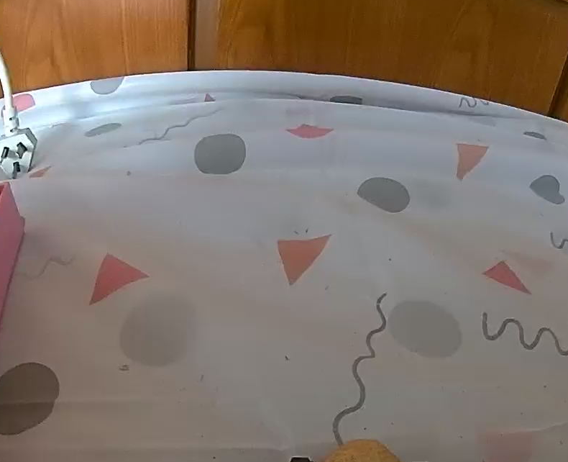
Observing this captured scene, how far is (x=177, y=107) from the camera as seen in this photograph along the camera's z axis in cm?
36.0

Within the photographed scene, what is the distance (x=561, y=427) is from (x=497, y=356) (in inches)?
1.52

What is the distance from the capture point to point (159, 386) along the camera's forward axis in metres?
0.132

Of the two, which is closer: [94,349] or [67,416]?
[67,416]

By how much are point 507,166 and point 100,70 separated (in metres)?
0.362

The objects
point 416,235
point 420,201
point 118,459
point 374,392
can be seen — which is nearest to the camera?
point 118,459

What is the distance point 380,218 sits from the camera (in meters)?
0.234

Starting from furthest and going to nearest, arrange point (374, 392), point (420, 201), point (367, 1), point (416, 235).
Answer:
point (367, 1) > point (420, 201) > point (416, 235) > point (374, 392)

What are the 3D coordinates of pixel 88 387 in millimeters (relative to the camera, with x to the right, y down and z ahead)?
(-66, 47, 130)

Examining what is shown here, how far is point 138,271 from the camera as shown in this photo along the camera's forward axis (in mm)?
182

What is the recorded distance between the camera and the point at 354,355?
15.0cm

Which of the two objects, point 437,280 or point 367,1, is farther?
point 367,1

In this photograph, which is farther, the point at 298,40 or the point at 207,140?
the point at 298,40

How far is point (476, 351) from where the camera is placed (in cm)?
15.5

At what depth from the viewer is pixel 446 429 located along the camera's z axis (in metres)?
0.123

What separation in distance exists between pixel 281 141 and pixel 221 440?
0.626 feet

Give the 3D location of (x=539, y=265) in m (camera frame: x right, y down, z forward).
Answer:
(0.138, 0.013, 0.213)

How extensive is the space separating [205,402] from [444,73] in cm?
40.0

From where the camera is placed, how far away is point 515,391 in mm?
138

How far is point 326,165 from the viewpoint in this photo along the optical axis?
0.271 meters

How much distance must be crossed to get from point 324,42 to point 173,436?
1.221 ft

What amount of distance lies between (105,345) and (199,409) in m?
0.046

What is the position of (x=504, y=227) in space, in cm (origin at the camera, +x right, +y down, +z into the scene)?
(13.0, -0.8, 24.4)
